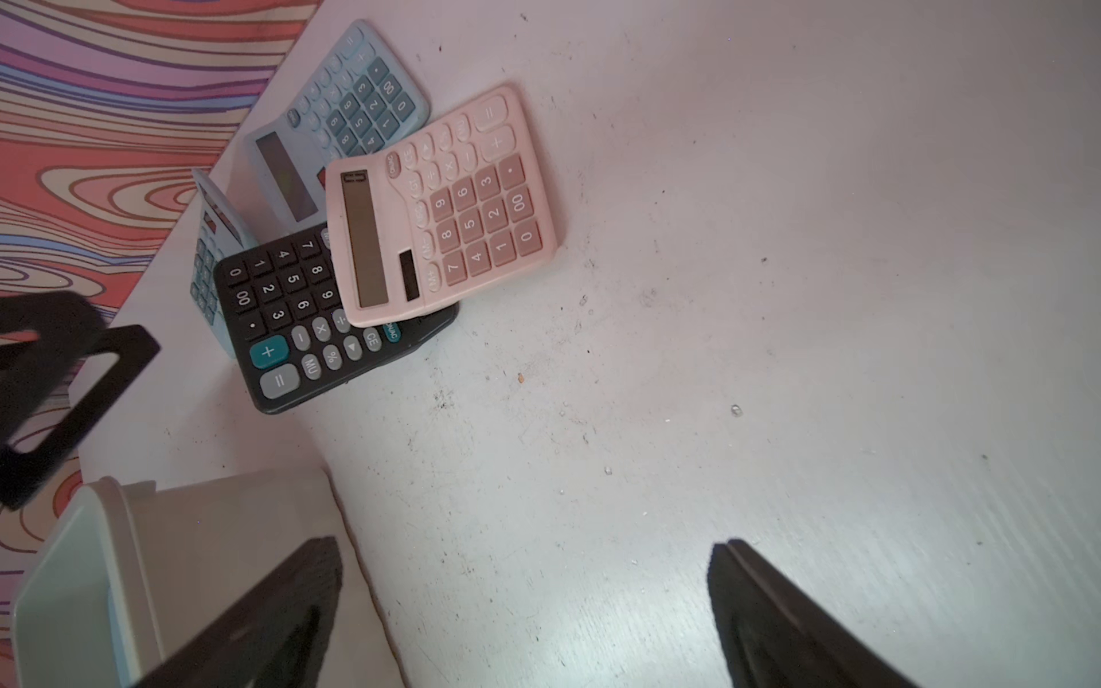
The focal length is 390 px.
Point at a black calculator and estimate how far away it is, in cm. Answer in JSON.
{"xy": [300, 350], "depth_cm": 27.4}
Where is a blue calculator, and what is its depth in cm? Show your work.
Location: (357, 108)
Edges: (264, 194), (399, 62)
Apparent span = sqrt((399 - 264)**2 + (194 - 62)**2) = 189 px
Actual span ~ 15.5 cm
Depth = focal length * actual span / apparent span = 390 * 15.5 / 189 = 32.0 cm
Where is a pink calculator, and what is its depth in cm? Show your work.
Location: (441, 225)
Edges: (332, 257), (538, 168)
Apparent span = sqrt((538 - 332)**2 + (257 - 168)**2) = 224 px
Actual span ~ 15.4 cm
Depth = focal length * actual span / apparent span = 390 * 15.4 / 224 = 26.8 cm
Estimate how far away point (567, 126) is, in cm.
24.9
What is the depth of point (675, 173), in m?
0.218
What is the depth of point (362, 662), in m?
0.280
